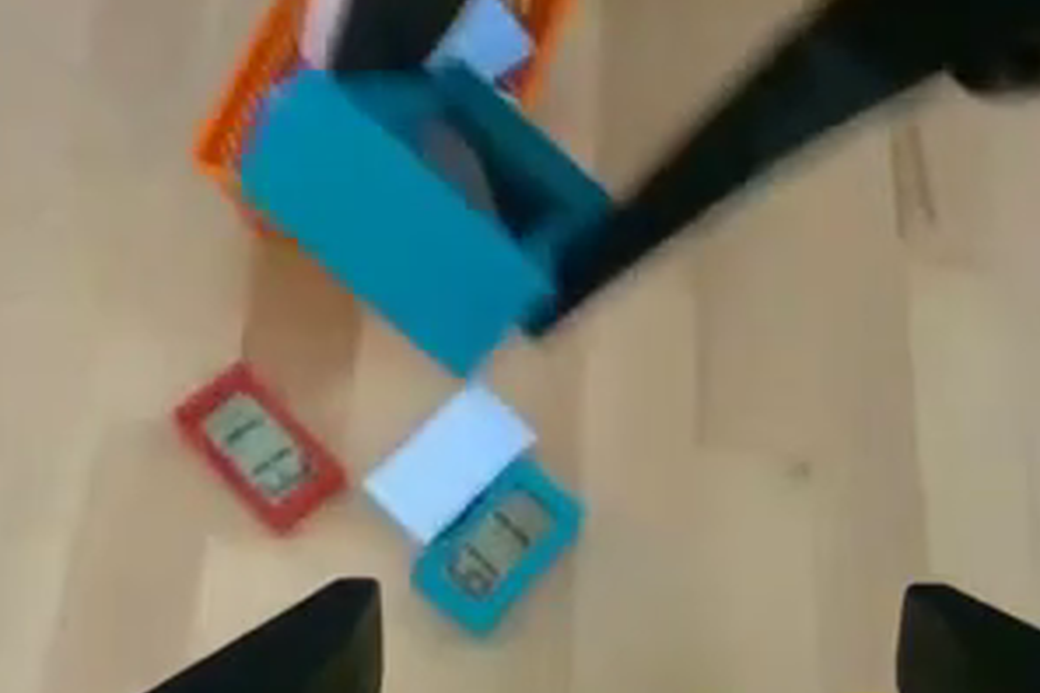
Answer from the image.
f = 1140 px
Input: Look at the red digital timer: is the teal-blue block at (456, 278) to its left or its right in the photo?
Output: right
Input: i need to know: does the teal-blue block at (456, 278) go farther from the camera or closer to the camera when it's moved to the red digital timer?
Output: farther
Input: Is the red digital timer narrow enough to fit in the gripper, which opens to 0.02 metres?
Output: No.
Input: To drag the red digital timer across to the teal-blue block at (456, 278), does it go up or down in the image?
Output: up
